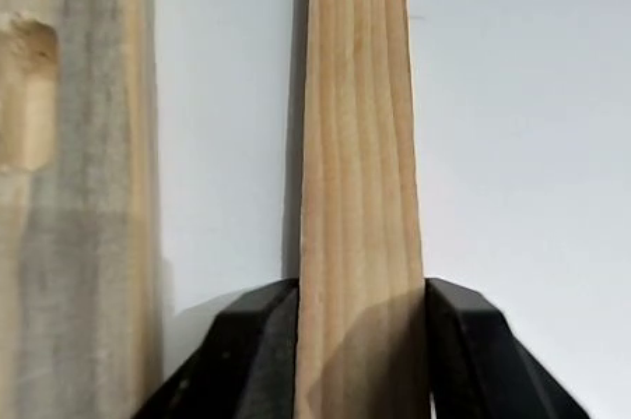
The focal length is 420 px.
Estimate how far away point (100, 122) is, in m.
0.095
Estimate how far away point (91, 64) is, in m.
0.098
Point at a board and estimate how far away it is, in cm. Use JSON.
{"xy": [361, 397], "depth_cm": 8.7}
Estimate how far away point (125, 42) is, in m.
0.103
